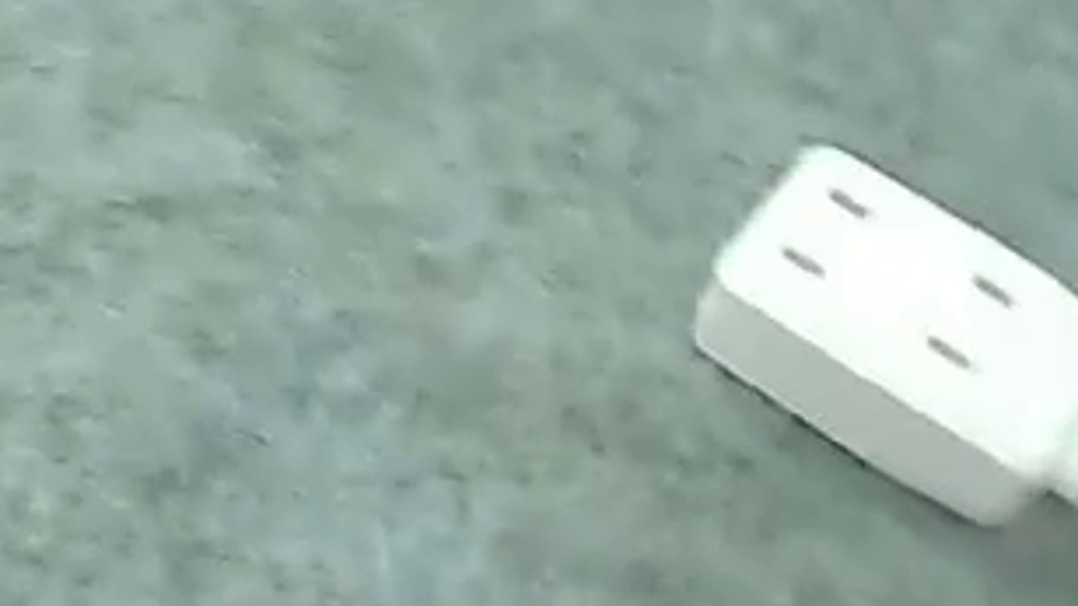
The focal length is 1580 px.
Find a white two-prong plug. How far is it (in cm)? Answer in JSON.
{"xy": [876, 317], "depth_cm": 20.6}
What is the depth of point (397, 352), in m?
0.22
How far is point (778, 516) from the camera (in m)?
0.21
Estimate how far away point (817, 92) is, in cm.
25.1
